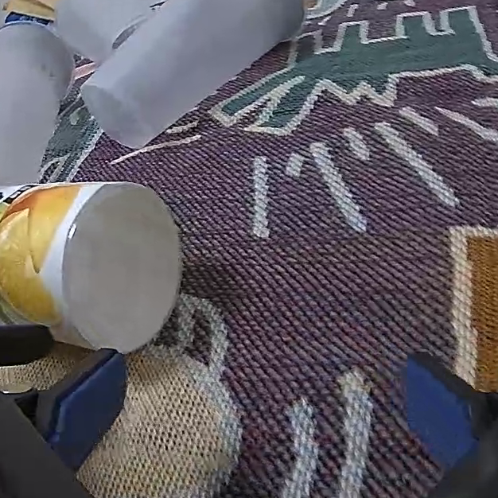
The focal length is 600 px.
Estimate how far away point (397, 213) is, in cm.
23.2
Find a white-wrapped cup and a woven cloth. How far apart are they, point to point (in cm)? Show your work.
White-wrapped cup: at (84, 261), depth ≈ 18.7 cm
Woven cloth: at (371, 200), depth ≈ 24.6 cm
Difference in the image plane ≈ 10.6 cm
Depth difference = 24.6 − 18.7 = 5.9 cm
Straight-line distance = √(difference in the image plane² + depth difference²) = √(10.6² + 5.9²) = 12.1 cm
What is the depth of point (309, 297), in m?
0.21
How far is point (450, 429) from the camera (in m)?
0.10
